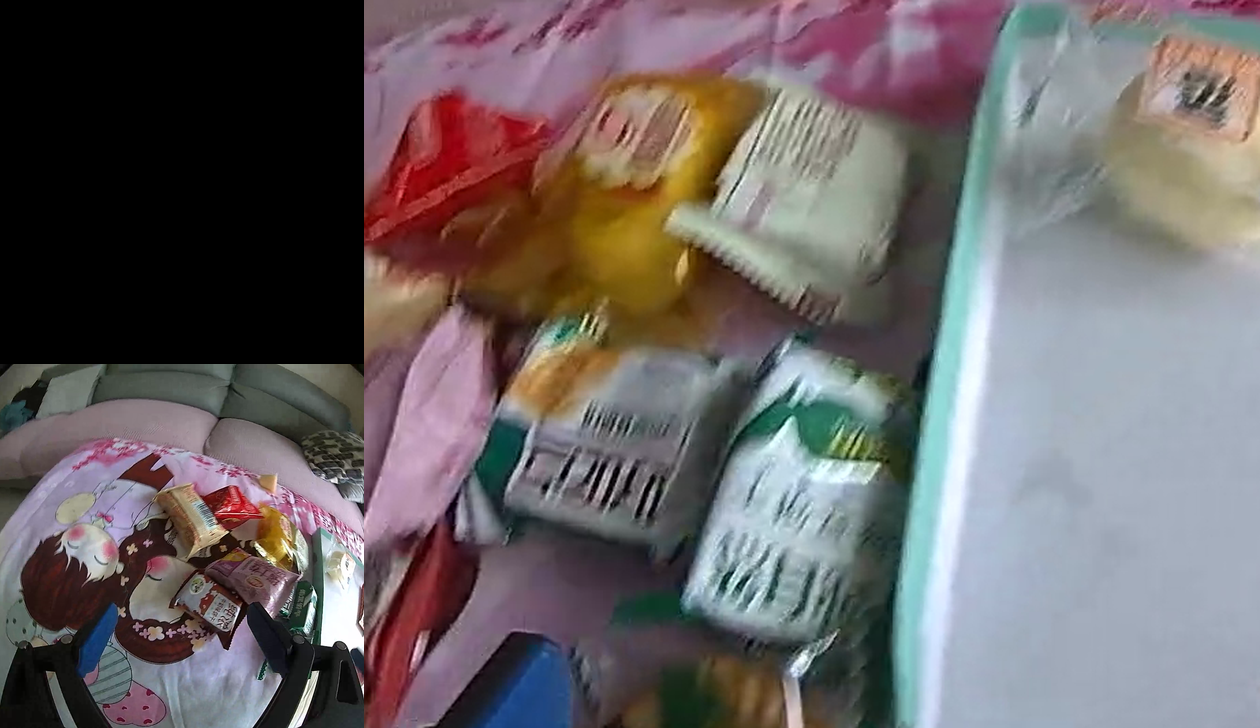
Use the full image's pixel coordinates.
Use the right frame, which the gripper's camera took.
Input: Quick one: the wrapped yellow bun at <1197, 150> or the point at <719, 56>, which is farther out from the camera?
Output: The point at <719, 56> is deeper.
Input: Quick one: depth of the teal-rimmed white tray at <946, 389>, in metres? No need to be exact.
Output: About 0.18 m.
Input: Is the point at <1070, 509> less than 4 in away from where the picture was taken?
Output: Nope.
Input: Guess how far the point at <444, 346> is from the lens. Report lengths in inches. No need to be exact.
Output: I'd estimate 6 in.
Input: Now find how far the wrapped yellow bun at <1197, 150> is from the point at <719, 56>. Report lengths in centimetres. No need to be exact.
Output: Roughly 20 cm in a straight line.
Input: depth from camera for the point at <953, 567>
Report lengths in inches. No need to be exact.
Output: Roughly 7 in.
